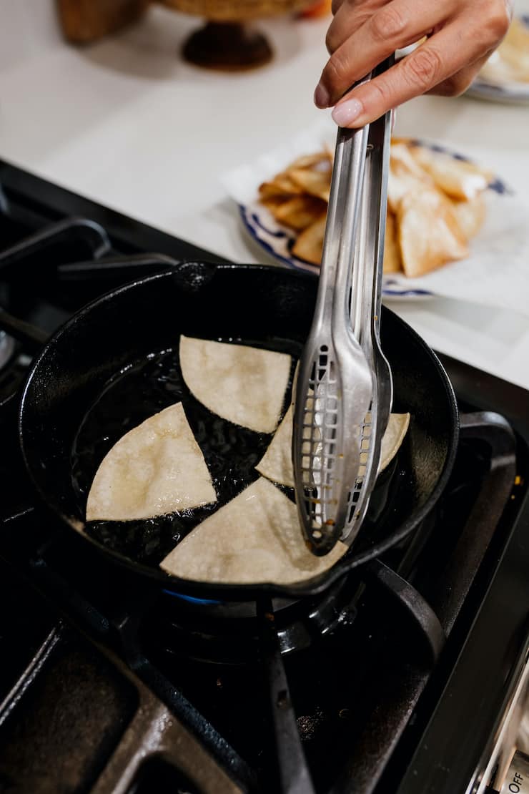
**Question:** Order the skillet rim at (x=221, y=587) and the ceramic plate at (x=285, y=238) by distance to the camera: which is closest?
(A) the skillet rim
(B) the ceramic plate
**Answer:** A

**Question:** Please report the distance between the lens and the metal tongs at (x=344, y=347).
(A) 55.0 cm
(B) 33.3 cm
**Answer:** A

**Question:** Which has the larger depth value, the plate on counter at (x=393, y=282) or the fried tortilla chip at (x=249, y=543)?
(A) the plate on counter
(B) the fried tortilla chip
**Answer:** A

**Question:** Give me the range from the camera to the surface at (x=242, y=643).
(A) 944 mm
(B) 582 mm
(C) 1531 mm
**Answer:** B

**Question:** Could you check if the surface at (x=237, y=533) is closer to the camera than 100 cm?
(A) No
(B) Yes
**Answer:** B

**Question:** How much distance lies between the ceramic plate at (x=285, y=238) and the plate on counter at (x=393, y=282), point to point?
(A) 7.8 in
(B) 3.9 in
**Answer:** B

